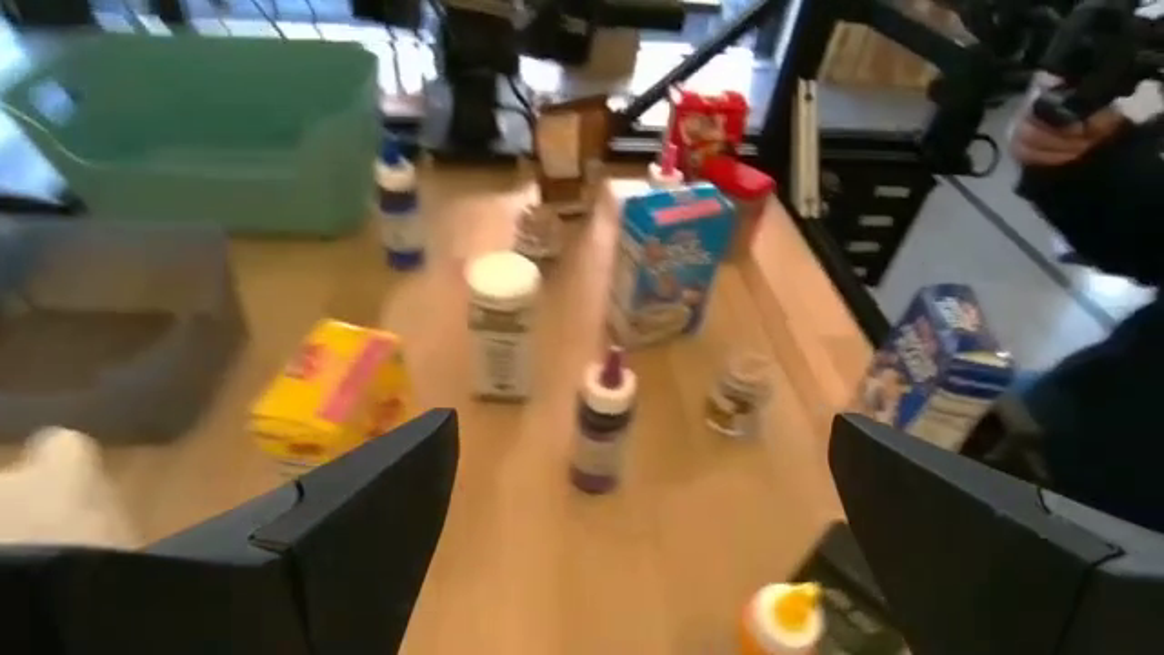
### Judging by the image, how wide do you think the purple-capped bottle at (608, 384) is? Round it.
Best guess: 3 cm.

